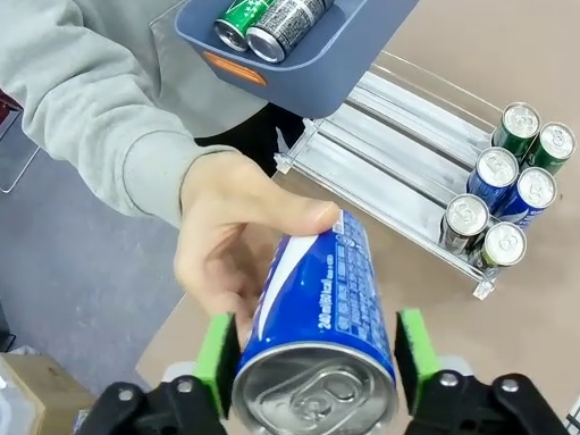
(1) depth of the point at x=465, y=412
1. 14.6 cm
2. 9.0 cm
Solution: 2.
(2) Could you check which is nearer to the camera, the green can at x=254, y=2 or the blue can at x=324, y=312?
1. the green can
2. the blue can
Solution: 2.
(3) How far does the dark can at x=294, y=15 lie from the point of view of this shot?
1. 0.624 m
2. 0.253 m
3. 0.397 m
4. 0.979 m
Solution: 3.
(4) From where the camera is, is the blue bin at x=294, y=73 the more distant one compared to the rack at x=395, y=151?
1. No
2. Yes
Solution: 1.
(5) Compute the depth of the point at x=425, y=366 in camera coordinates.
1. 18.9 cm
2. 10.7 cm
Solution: 2.
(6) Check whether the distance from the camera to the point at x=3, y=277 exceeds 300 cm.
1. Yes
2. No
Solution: 2.
